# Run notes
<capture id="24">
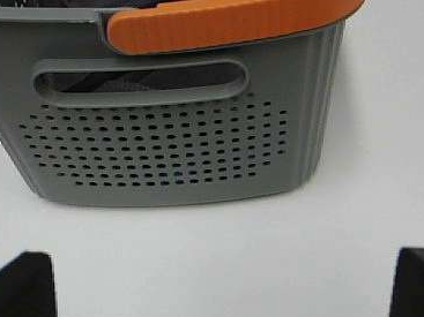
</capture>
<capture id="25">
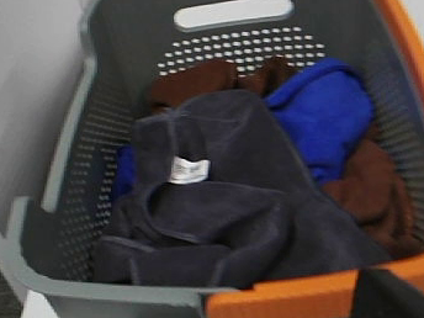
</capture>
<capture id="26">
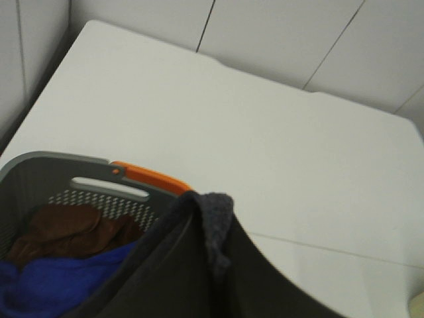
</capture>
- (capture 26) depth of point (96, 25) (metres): 0.987
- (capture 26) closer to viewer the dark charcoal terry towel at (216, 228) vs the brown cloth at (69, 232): dark charcoal terry towel
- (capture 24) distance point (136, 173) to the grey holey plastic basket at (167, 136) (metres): 0.044
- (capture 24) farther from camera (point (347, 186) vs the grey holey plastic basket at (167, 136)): point (347, 186)
